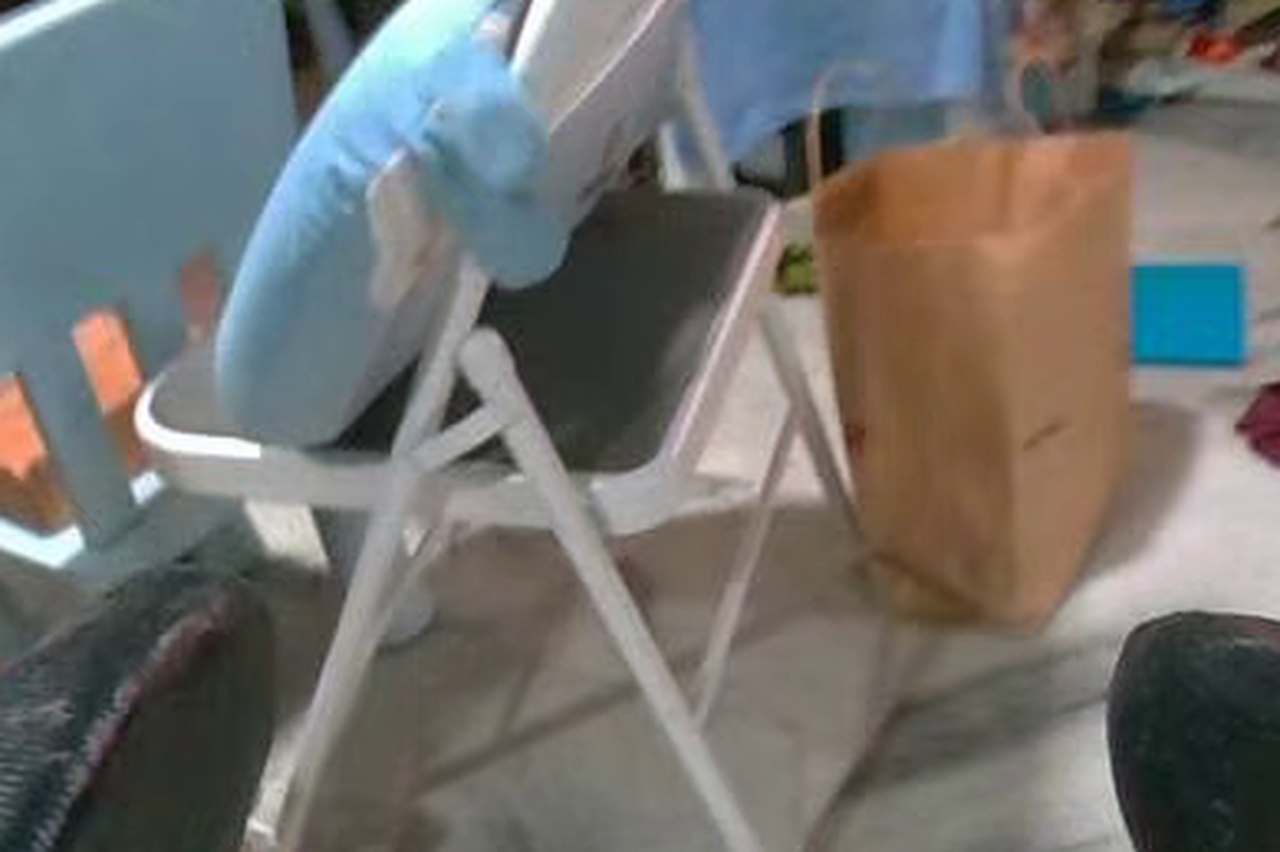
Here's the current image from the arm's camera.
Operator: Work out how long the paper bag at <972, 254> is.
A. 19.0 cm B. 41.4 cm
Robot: B
